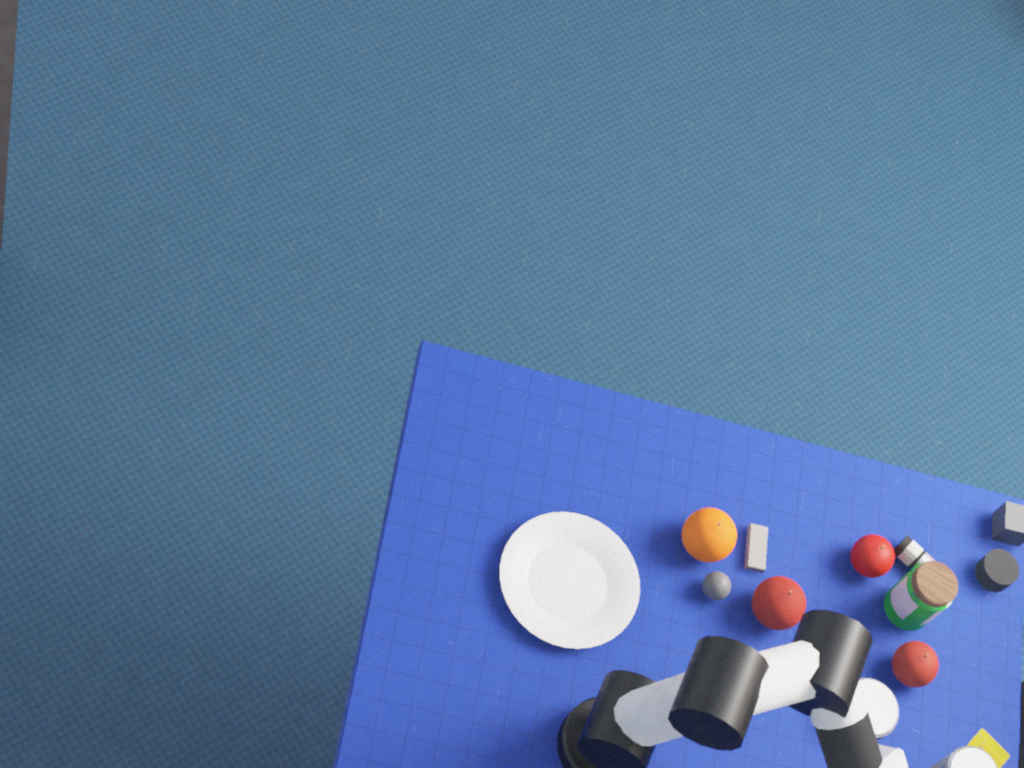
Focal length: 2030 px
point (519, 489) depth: 2.8 metres
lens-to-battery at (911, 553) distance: 2.9 metres
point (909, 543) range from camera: 2.9 metres
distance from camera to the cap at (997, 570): 2.9 metres
